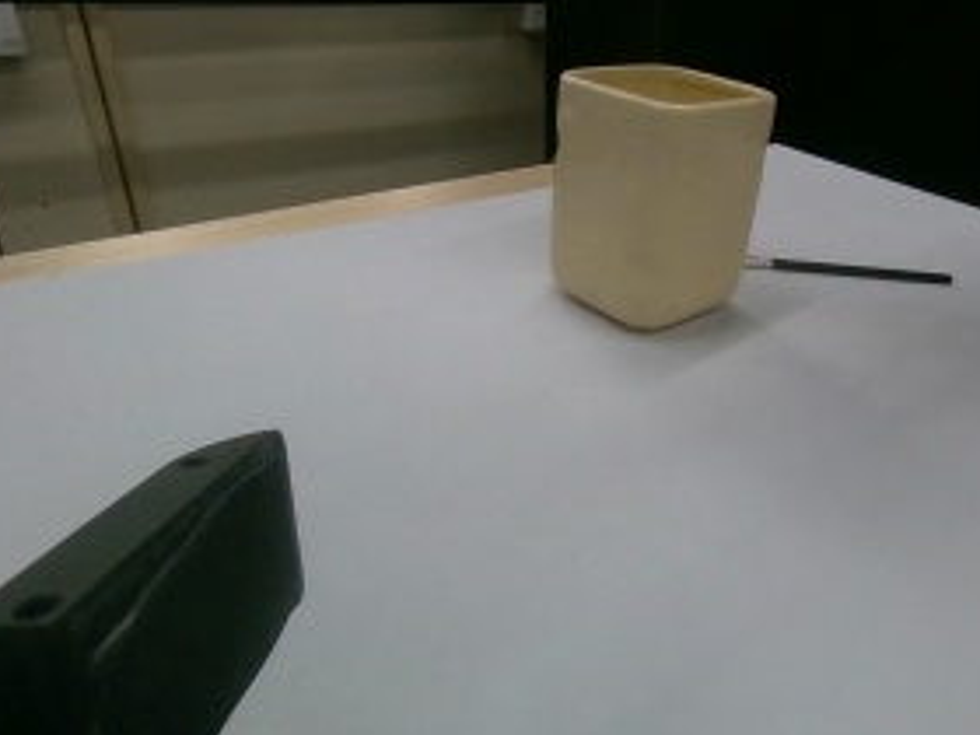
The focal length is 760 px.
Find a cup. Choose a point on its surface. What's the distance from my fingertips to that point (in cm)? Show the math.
Where the fingertips would meet: pixel (654, 450), depth ≈ 11.2 cm
Cup: pixel (663, 124), depth ≈ 31.5 cm
Forward = object depth − fingertip depth = 31.5 − 11.2 = 20.3 cm
Right of the fingertips ≈ 2.3 cm
Down from the fingertips ≈ -12.4 cm
Distance = √(forward² + right² + down²) = √(20.3² + 2.3² + (-12.4)²) = 23.9 cm
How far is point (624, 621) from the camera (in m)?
0.223
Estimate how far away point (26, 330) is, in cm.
32.9
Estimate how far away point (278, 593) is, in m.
0.085
